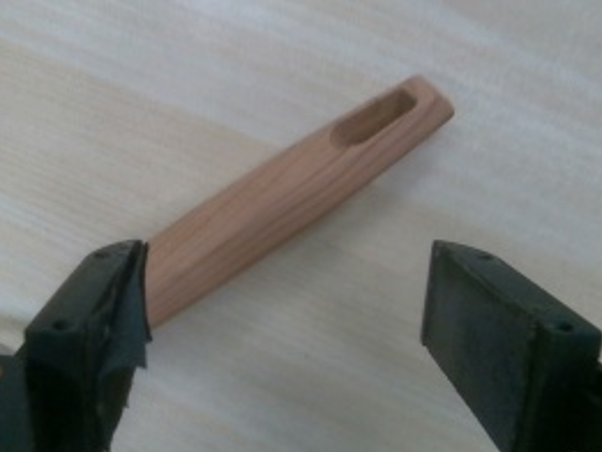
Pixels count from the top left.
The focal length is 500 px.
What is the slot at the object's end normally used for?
A slot like that is normally used for hanging the object on a hook.
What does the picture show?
A brown wooden handle with a slot near its end lies on a pale wood-grain surface, with two dark gripper fingers at the lower left and right.
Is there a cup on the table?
No, there is no cup in view.
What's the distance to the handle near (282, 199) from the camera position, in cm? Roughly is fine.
about 13 centimetres
